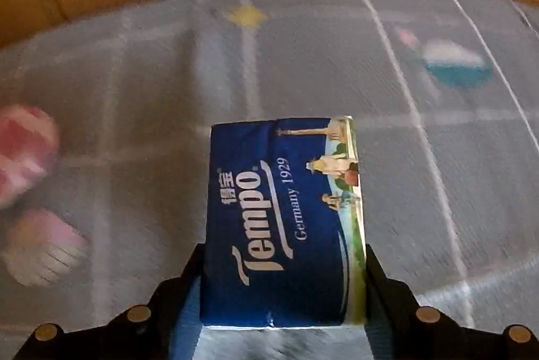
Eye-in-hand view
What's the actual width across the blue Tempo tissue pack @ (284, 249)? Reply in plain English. About 4.9 cm, judging by the image.
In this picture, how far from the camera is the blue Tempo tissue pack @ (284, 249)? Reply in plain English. Close to 9.7 cm.
